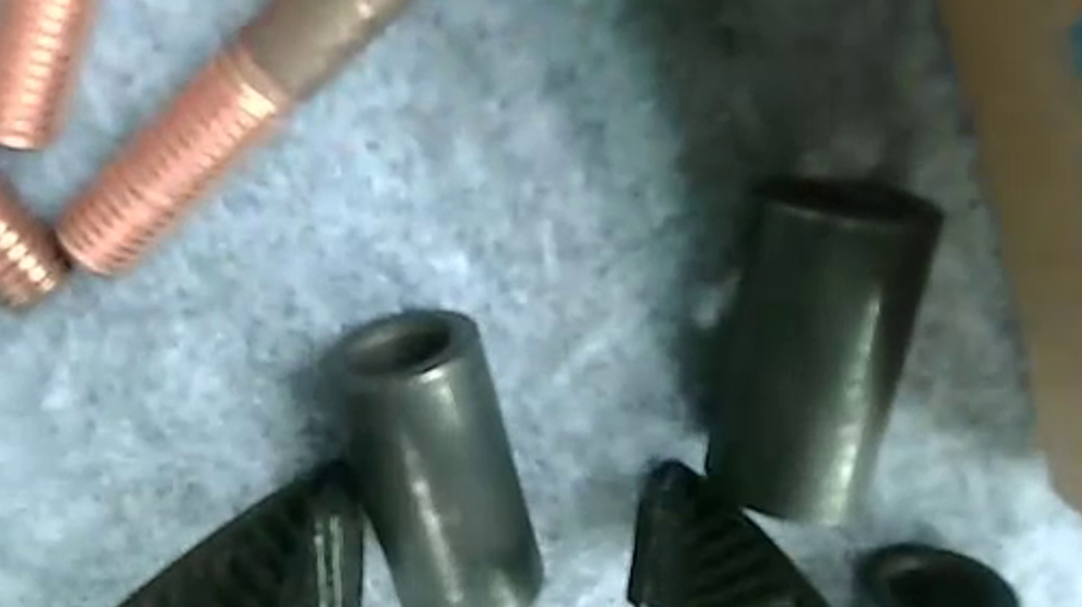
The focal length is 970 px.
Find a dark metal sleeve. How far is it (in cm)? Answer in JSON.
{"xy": [439, 471], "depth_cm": 10.0}
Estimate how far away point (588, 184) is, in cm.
10.6
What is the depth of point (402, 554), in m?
0.106
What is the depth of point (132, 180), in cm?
9.8
